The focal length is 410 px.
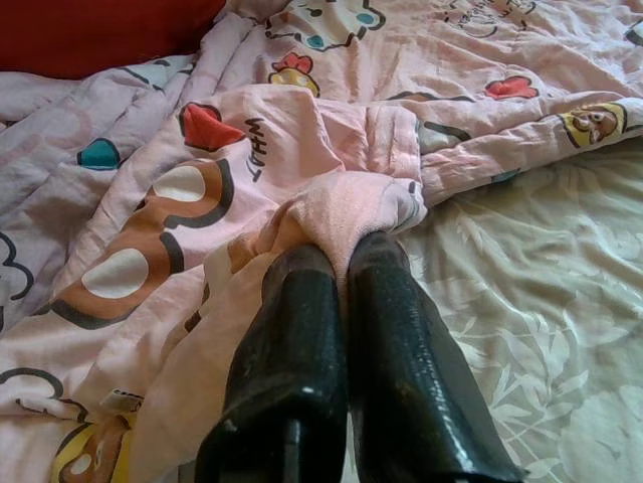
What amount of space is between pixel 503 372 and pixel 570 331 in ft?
0.248

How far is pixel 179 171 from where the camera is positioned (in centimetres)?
33.3

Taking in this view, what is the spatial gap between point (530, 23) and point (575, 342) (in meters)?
0.495

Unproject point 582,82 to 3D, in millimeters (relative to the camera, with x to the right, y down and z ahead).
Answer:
(327, -192, 499)

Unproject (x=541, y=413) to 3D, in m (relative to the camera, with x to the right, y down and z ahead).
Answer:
(0.169, 0.135, 0.305)

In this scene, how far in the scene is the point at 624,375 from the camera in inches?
12.61

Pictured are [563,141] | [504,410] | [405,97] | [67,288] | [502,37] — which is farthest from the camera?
[502,37]

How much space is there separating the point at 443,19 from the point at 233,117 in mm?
414

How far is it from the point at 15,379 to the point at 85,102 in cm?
27.0

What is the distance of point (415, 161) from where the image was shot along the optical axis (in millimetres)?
368

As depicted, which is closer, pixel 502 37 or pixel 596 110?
pixel 596 110

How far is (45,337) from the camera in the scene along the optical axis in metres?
0.254

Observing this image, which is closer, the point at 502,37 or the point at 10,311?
the point at 10,311

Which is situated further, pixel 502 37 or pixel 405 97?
pixel 502 37

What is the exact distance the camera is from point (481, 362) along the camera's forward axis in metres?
0.324

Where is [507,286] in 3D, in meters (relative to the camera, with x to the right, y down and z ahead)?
(0.170, 0.046, 0.363)

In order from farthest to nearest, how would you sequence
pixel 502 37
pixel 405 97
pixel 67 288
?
1. pixel 502 37
2. pixel 405 97
3. pixel 67 288

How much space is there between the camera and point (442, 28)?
0.590 meters

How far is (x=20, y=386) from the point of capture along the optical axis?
242mm

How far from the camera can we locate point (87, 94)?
403 millimetres

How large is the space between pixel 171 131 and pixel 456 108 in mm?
289

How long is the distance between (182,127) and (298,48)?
0.863 feet

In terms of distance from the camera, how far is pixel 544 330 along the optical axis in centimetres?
34.1
